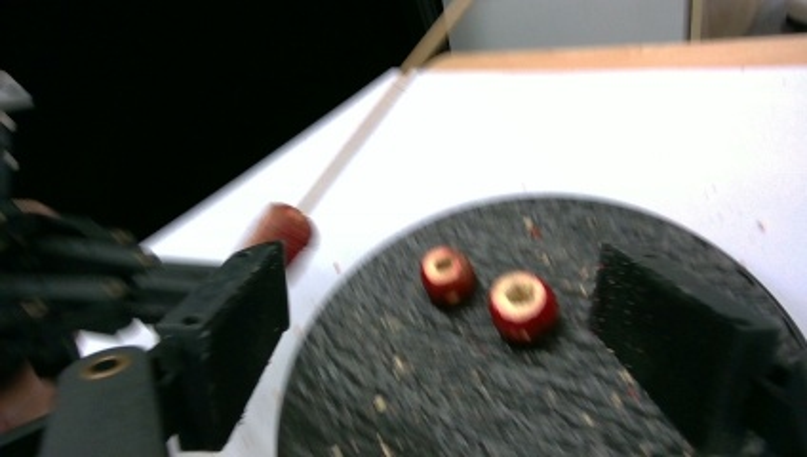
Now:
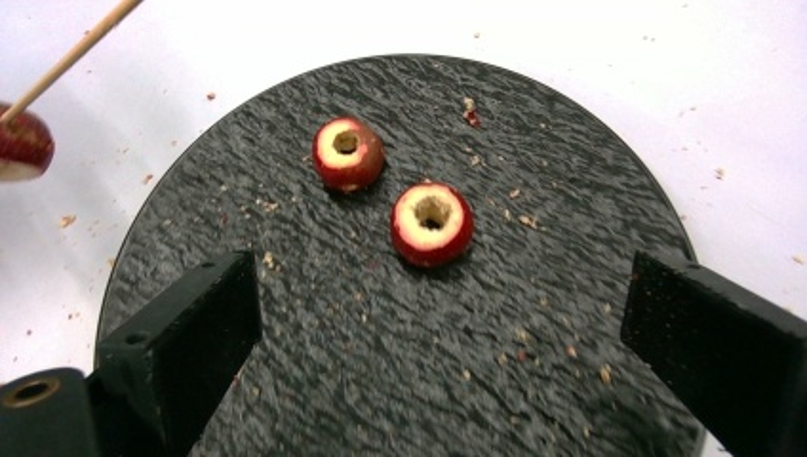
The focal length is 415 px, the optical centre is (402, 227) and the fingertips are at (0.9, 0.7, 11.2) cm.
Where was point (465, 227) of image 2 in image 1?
[548, 296]
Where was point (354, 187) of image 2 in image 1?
[455, 294]
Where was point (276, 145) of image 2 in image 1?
[393, 283]
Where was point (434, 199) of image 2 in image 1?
[518, 282]
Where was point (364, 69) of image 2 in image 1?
[449, 223]
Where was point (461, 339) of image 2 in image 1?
[572, 390]
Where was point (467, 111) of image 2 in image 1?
[529, 230]
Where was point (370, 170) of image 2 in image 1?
[464, 279]
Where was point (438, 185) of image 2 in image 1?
[519, 271]
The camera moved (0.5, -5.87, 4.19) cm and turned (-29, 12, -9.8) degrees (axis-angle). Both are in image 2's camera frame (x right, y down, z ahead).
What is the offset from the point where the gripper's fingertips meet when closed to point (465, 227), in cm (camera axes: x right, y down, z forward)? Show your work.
In image 1: (548, 296)
Lens distortion: small
Corrected for the turn = (548, 296) rotated by (29, -12, 9.8) degrees = (462, 99)
Shift in y = 99 - 227 = -128 px
Pixels from centre = 99 - 227 = -128 px
Depth = (focal length * move down - pixels from centre * move ahead) / shift = (415 * (-5.87) - (-128) * 4.19) / (-128) = (-2436.05 - (-536.32)) / (-128) = -1899.73 / (-128) = 14.8 cm
Right of the camera = (x - centre x) * depth / focal length = (465 - 402) * 14.8 / 415 = 2.2 cm
Down from the camera = (y - centre y) * depth / focal length = (227 - 227) * 14.8 / 415 = 0.0 cm
From the fingertips = (right, down, depth) - fingertips = (2.2, 0.0, 14.8) - (0.9, 0.7, 11.2) = (1.3, -0.7, 3.6) cm
If I closed now, would that point be between the fingertips? no
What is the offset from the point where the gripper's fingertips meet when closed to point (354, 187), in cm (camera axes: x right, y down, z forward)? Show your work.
In image 1: (455, 294)
Lens distortion: small
Corrected for the turn = (455, 294) rotated by (29, -12, 9.8) degrees = (373, 79)
Shift in y = 79 - 187 = -108 px
Pixels from centre = 79 - 227 = -148 px
Depth = (focal length * move down - pixels from centre * move ahead) / shift = (415 * (-5.87) - (-148) * 4.19) / (-108) = (-2436.05 - (-620.12)) / (-108) = -1815.93 / (-108) = 16.8 cm
Right of the camera = (x - centre x) * depth / focal length = (354 - 402) * 16.8 / 415 = -1.9 cm
Down from the camera = (y - centre y) * depth / focal length = (187 - 227) * 16.8 / 415 = -1.6 cm
From the fingertips = (right, down, depth) - fingertips = (-1.9, -1.6, 16.8) - (0.9, 0.7, 11.2) = (-2.8, -2.3, 5.6) cm
If I closed now, would that point be between the fingertips? no
